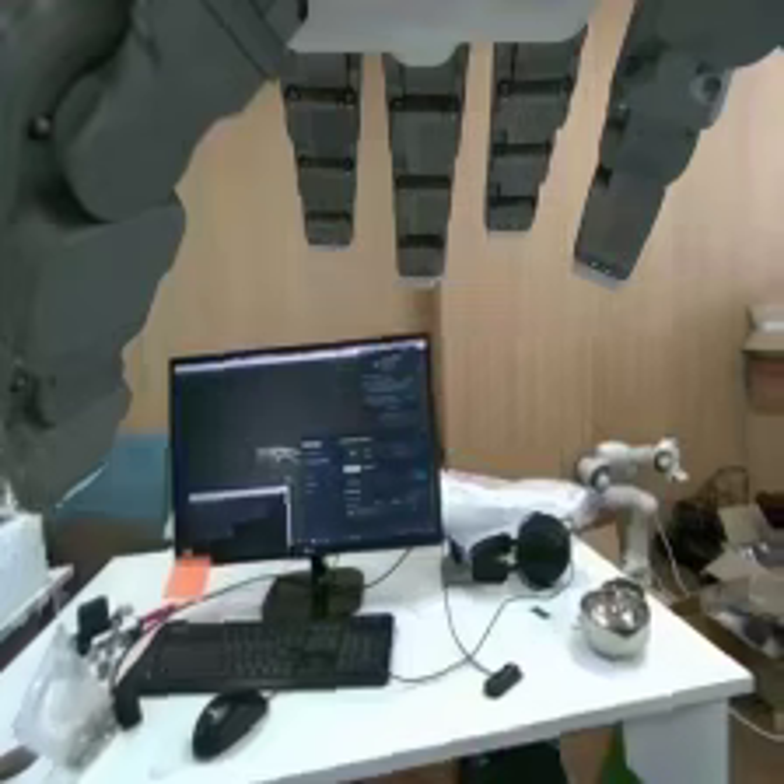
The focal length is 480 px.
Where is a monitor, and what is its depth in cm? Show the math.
Position in the image: (313, 453)
Edge pixels: (173, 477), (438, 451)
Apparent size = sqrt((438 - 173)**2 + (477 - 451)**2) = 266 px
Physical size ~ 53.5 cm
Distance from the camera = focal length * physical size / apparent size = 480 * 53.5 / 266 = 96.5 cm
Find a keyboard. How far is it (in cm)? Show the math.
Position in the image: (183, 656)
Edge pixels: (137, 662), (389, 650)
Apparent size = sqrt((389 - 137)**2 + (662 - 650)**2) = 252 px
Physical size ~ 42.7 cm
Distance from the camera = focal length * physical size / apparent size = 480 * 42.7 / 252 = 81.3 cm
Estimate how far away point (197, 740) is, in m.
0.631
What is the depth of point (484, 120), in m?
2.465
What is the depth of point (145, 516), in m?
2.310
